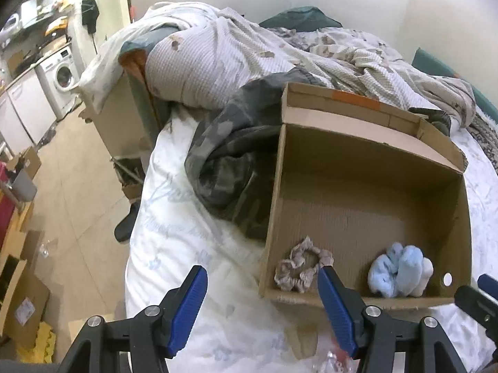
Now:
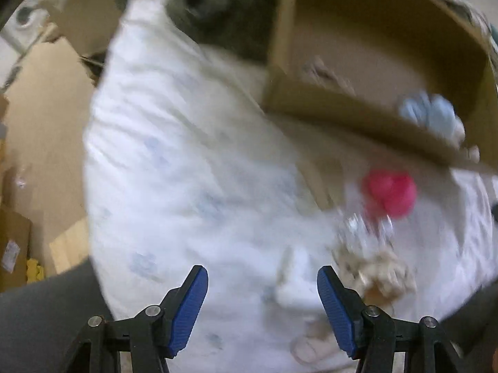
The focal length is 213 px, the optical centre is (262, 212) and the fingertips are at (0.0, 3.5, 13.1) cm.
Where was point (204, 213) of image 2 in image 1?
[218, 357]
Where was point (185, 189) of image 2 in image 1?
[205, 340]
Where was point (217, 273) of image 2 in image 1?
out of view
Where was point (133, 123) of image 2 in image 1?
[166, 284]
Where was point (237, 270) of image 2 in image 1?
out of view
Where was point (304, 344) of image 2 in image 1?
out of view
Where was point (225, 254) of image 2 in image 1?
out of view
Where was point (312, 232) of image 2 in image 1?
[292, 371]
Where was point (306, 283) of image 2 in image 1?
out of view
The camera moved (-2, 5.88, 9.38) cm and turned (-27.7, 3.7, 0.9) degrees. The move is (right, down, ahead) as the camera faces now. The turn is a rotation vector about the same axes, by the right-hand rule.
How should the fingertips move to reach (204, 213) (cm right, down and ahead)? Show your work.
In image 1: (218, 357)
Lens distortion: too large to triangulate
Depth ≈ 17.0 cm
Right of the camera = (x − centre x) × depth ÷ focal length = (204 − 262) × 17.0 ÷ 213 = -4.6 cm
Down from the camera = (y − centre y) × depth ÷ focal length = (213 − 212) × 17.0 ÷ 213 = 0.1 cm
Offset = (right, down, depth) − fingertips = (-4.6, 0.1, 17.0) − (0.0, 3.5, 13.1) = (-4.6, -3.4, 3.9) cm
Would closing now pinch that exact spot? no
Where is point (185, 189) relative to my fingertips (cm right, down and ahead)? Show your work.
In image 1: (205, 340)
Lens distortion: too large to triangulate
Depth ≈ 16.9 cm
Right of the camera ≈ -6.4 cm
Down from the camera ≈ -1.9 cm
Offset = (right, down, depth) − fingertips = (-6.4, -1.9, 16.9) − (0.0, 3.5, 13.1) = (-6.4, -5.4, 3.8) cm
Would closing now pinch that exact spot? no
